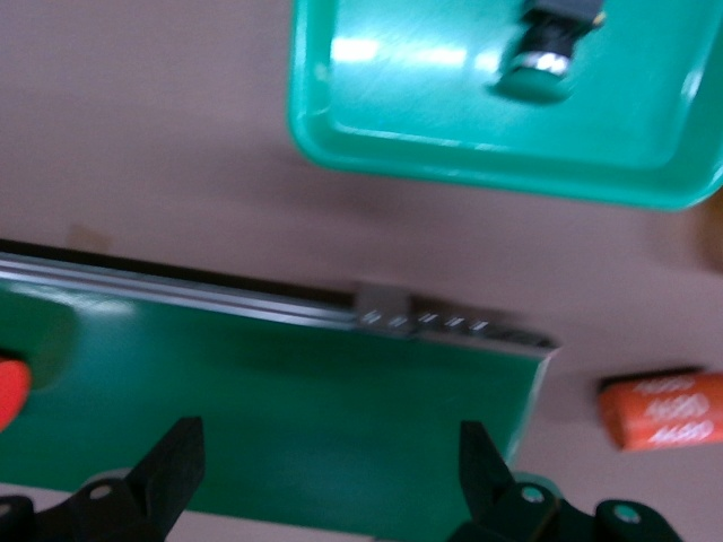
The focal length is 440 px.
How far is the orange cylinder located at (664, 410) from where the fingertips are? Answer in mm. Something like 257 mm.
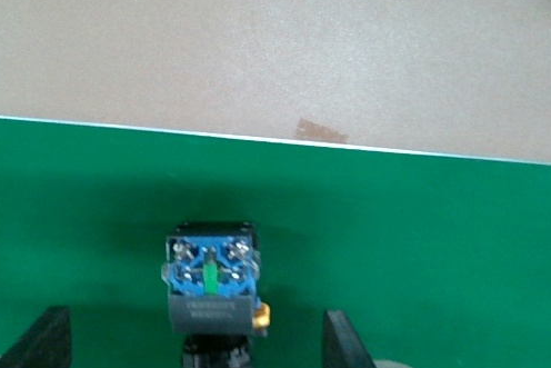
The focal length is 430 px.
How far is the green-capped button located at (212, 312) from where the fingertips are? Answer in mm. Something like 11 mm.
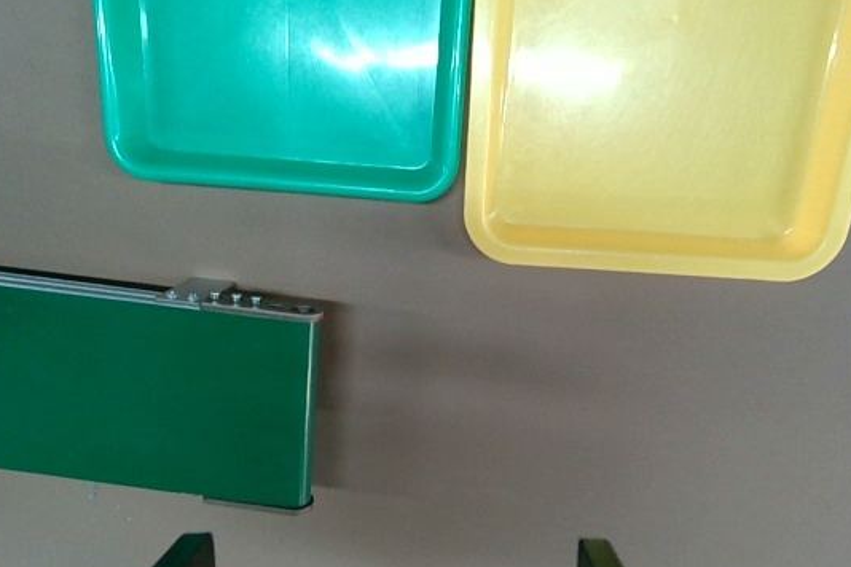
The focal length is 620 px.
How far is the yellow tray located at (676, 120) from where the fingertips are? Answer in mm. Something like 379 mm.
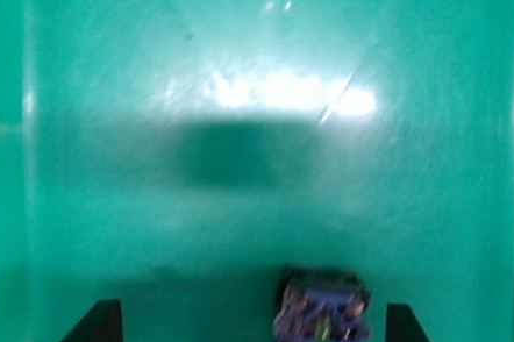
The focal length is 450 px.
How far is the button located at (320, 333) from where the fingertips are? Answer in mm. Something like 25 mm.
